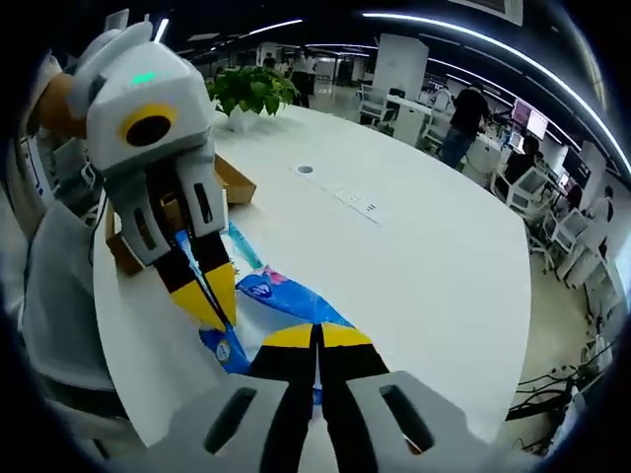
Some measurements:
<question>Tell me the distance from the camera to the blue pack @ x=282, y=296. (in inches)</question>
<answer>6 in</answer>
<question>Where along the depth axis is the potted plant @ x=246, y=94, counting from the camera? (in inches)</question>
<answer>24 in</answer>
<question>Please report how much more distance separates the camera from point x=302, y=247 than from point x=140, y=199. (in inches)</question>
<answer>10 in</answer>
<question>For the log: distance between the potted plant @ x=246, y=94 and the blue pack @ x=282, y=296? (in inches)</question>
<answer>30 in</answer>
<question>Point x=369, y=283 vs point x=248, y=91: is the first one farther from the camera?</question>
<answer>no</answer>
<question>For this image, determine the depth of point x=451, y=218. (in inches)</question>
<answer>18 in</answer>
